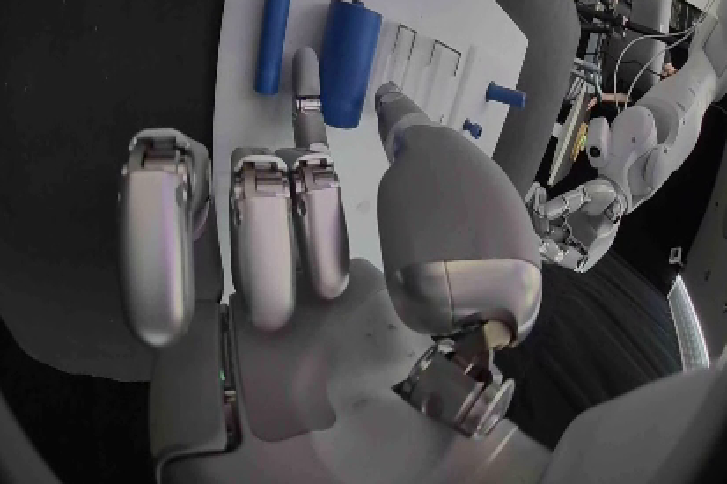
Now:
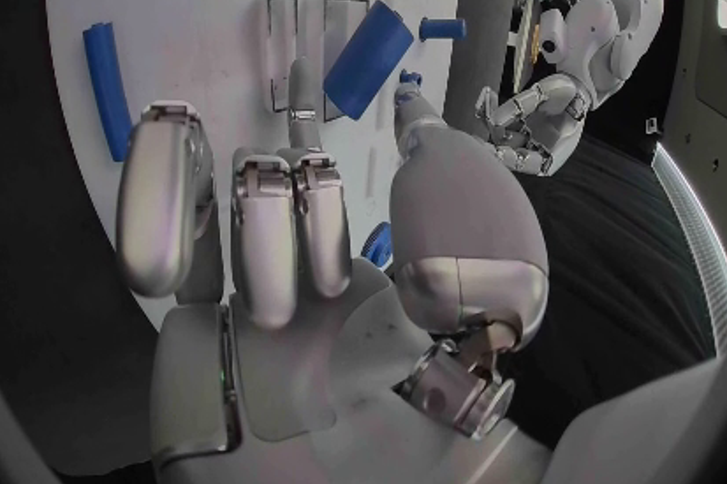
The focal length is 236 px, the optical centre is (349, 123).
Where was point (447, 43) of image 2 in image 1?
[505, 108]
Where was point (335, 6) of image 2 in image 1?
[434, 48]
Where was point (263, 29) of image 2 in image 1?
[385, 44]
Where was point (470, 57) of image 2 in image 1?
[519, 131]
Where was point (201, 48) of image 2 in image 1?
hidden
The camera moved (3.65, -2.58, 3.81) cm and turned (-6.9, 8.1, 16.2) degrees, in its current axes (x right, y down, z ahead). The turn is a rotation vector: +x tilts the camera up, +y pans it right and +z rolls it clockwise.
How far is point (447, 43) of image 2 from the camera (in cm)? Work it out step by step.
Same point in image 1: (505, 108)
Lens distortion: too large to triangulate
Estimated depth ≈ 29.4 cm
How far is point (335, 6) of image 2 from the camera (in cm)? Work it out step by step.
Same point in image 1: (434, 48)
Lens distortion: too large to triangulate
Estimated depth ≈ 15.9 cm
